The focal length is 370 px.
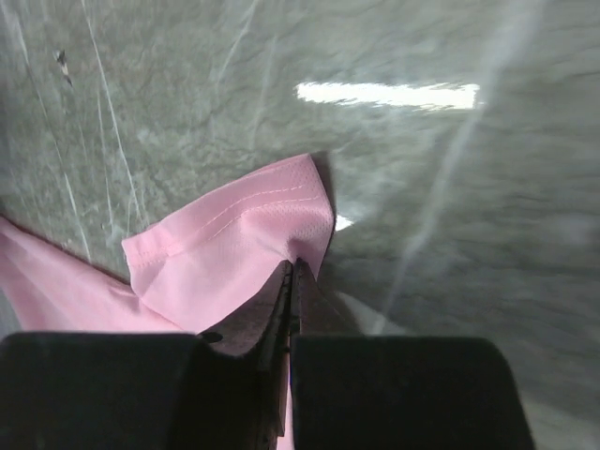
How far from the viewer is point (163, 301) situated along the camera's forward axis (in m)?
0.231

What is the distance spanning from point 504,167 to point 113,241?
253mm

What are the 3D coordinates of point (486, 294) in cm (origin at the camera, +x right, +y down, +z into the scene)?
(5.5, 2.2, 11.2)

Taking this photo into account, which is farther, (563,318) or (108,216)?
(108,216)

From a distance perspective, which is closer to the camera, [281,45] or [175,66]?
[281,45]

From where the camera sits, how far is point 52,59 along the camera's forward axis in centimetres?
23.5

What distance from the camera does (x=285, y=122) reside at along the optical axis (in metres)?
0.138

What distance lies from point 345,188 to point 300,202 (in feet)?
0.068

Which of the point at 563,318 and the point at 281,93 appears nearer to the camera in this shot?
the point at 563,318

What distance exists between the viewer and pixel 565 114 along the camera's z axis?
0.087 metres

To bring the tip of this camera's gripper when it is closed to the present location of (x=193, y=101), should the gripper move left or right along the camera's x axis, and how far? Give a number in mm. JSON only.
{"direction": "left", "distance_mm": 46}

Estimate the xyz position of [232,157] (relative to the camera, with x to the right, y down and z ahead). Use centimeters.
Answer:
(-3.3, -2.9, 16.1)

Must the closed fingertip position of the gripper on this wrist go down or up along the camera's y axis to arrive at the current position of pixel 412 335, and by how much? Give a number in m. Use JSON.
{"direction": "down", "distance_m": 0.022}

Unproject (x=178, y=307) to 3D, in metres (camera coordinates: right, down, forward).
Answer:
(-0.078, 0.050, 0.221)

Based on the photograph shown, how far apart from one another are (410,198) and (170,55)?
126 millimetres

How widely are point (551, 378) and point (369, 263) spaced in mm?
64

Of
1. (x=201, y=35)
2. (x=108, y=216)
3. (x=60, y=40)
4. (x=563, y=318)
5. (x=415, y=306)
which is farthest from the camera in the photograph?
(x=108, y=216)

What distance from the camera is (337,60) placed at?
11.8cm

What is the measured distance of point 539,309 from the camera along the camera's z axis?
0.104 metres

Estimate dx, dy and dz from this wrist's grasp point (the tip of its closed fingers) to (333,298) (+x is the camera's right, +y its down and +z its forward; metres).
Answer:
(0.016, 0.012, 0.001)

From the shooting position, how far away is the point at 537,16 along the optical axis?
0.085m

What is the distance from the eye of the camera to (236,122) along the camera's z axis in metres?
0.153

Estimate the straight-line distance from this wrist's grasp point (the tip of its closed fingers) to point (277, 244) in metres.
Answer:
0.012

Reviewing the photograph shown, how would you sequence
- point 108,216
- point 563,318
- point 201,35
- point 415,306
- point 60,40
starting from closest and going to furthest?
point 563,318, point 415,306, point 201,35, point 60,40, point 108,216

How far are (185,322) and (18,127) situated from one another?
238 millimetres

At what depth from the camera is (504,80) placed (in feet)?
0.303

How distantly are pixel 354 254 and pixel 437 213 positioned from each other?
0.036 m
